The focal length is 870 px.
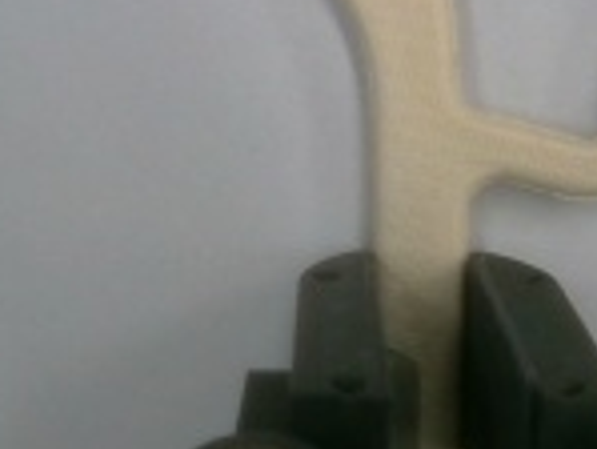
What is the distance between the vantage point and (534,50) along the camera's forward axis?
10.7 cm

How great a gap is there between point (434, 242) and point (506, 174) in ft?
0.035

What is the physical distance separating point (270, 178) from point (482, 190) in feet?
0.095

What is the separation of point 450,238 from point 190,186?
1.42 inches

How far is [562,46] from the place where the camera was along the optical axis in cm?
10.7

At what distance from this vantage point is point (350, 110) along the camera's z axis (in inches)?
4.14

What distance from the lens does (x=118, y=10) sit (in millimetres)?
111

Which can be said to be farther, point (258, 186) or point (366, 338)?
point (258, 186)

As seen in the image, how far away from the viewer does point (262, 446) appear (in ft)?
0.224

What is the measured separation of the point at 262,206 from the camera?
4.35 inches

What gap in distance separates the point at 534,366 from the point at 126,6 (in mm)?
69

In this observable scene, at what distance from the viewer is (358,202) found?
99 millimetres

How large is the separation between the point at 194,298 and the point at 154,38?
3.3cm

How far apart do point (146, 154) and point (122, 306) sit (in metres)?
0.020

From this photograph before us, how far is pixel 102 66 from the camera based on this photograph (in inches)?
4.38

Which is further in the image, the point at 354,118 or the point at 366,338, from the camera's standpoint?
the point at 354,118

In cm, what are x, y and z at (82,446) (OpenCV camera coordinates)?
(-2.8, 2.9, 11.4)

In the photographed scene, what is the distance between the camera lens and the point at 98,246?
11.2 centimetres

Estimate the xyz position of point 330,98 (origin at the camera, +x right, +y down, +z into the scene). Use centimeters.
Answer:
(0.4, -1.5, 10.7)

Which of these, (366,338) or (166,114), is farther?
(166,114)

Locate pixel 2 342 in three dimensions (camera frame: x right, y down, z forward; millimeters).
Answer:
(-38, 15, 114)
